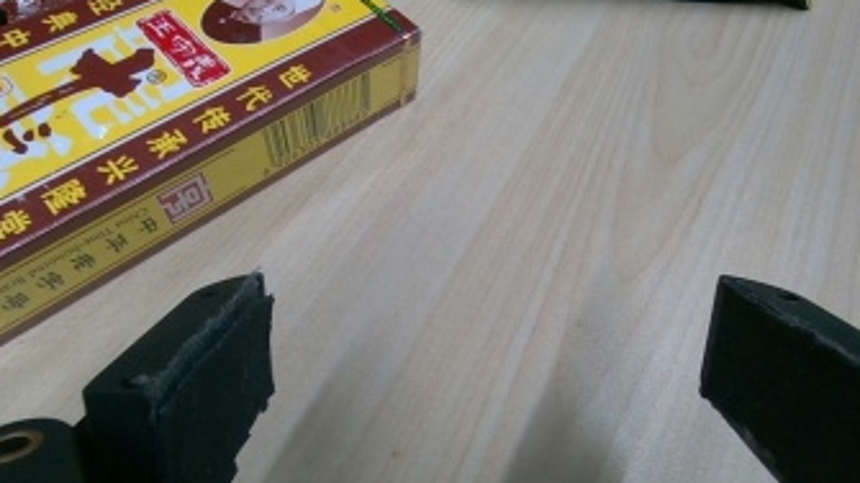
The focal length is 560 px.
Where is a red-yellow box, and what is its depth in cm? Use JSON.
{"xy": [127, 127], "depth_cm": 11.8}
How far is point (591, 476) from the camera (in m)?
0.117
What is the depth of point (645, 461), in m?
0.119
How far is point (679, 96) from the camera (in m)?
0.174
